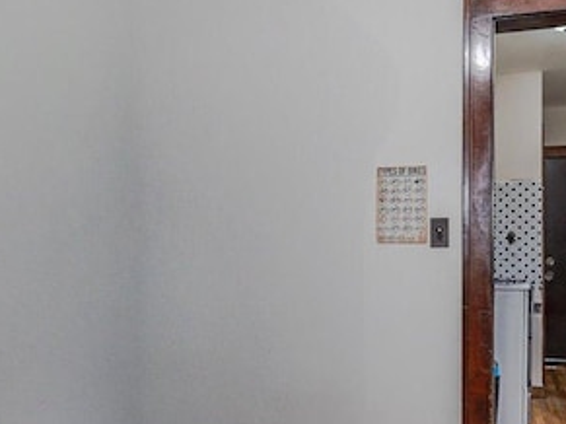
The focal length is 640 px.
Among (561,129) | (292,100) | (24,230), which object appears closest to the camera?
(24,230)

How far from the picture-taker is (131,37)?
111 inches

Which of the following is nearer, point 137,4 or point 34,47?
point 34,47

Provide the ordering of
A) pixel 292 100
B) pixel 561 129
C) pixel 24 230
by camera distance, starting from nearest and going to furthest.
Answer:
pixel 24 230
pixel 292 100
pixel 561 129

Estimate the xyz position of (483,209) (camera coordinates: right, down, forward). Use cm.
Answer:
(73, -1, 231)

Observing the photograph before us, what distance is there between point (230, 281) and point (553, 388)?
141 inches

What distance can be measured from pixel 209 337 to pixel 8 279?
869 mm

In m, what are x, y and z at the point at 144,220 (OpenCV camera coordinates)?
(-0.59, 0.04, 2.80)

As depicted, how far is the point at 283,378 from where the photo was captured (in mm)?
2587

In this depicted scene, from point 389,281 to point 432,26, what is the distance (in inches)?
38.5

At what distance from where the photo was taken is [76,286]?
246 cm

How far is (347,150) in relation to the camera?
252cm

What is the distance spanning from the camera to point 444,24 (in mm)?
2407

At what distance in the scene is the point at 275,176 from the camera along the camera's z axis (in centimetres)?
262

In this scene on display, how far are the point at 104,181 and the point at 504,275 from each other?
274 centimetres

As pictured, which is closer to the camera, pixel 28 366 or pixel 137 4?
pixel 28 366

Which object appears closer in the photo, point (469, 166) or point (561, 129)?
point (469, 166)

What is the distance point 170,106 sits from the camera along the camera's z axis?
278 centimetres

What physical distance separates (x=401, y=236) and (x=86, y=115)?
1293mm

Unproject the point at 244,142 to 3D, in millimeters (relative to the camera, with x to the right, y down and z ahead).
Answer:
(-156, -282, 2665)

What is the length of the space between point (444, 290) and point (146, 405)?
1.38 metres

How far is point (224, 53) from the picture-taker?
2706 millimetres

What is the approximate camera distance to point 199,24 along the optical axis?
2.75 metres
